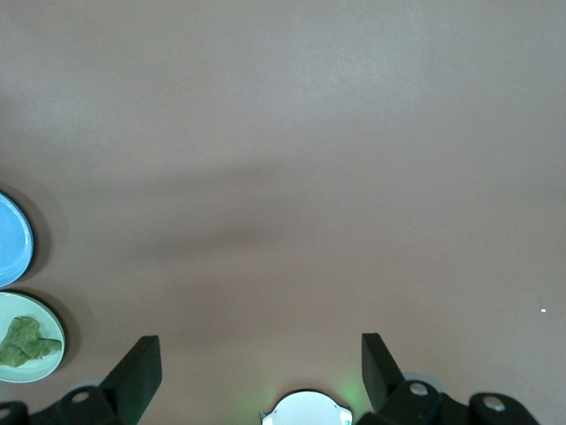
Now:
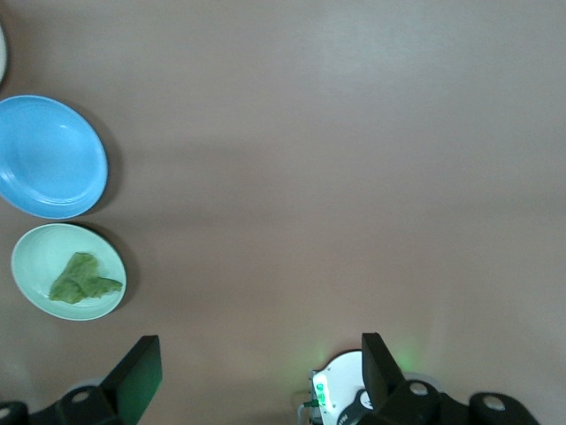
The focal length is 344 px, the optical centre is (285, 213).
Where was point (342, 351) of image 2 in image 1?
[288, 393]
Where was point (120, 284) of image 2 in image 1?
[60, 343]
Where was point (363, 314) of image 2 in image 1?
[301, 353]
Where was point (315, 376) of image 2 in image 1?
[264, 420]
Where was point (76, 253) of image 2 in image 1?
[15, 318]
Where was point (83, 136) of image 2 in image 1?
[8, 210]
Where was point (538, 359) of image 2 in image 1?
[491, 383]
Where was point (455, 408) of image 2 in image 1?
on the gripper
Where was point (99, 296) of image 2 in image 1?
[41, 357]
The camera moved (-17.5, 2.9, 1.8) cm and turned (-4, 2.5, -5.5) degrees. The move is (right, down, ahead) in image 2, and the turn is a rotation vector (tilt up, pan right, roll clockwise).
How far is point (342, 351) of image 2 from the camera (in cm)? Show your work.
Same point in image 1: (288, 393)
Lens distortion: small
With the camera's turn undone = (288, 393) rotated by (4, -2.5, 5.5) degrees = (258, 363)
Shift in x = 258 - 342 = -84 px
Pixels from centre = 258 - 285 = -27 px
Depth = (focal length * move right - pixels from centre * move ahead) / shift = (344 * (-17.5) - (-27) * 1.8) / (-84) = (-6020 - (-48.6)) / (-84) = -5971.4 / (-84) = 71.1 cm
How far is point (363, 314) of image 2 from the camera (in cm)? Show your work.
Same point in image 1: (301, 353)
Lens distortion: small
With the camera's turn undone = (301, 353) rotated by (4, -2.5, 5.5) degrees = (274, 326)
Shift in x = 274 - 363 = -89 px
Pixels from centre = 274 - 285 = -11 px
Depth = (focal length * move right - pixels from centre * move ahead) / shift = (344 * (-17.5) - (-11) * 1.8) / (-89) = (-6020 - (-19.8)) / (-89) = -6000.2 / (-89) = 67.4 cm
